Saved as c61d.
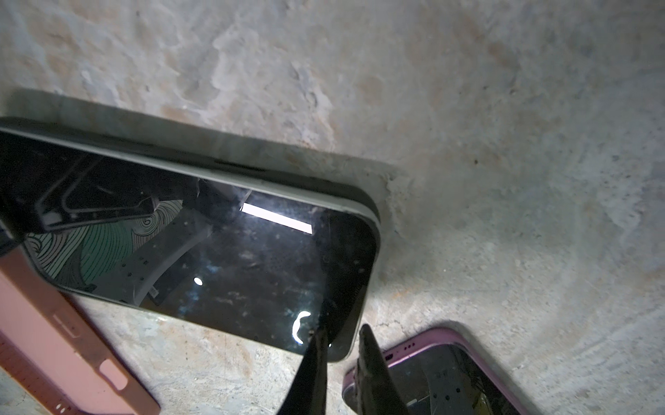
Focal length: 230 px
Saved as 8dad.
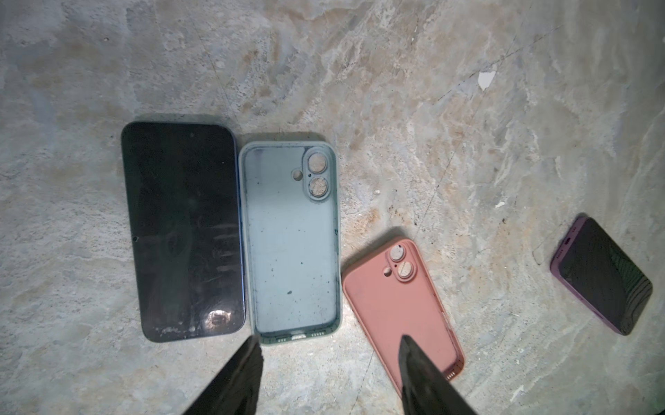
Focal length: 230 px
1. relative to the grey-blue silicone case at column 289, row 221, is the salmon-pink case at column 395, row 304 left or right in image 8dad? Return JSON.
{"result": "right"}
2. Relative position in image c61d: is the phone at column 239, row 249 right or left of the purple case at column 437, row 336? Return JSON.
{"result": "left"}
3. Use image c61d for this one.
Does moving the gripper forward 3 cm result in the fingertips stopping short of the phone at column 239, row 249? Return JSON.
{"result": false}
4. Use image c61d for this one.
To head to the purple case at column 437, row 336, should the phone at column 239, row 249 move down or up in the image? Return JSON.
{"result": "down"}
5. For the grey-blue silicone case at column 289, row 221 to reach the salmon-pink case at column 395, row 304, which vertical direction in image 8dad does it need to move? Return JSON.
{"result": "down"}
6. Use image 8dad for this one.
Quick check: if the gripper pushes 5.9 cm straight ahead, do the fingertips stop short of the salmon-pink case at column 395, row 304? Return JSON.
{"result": true}
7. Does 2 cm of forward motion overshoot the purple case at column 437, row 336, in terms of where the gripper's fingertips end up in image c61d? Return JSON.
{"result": true}
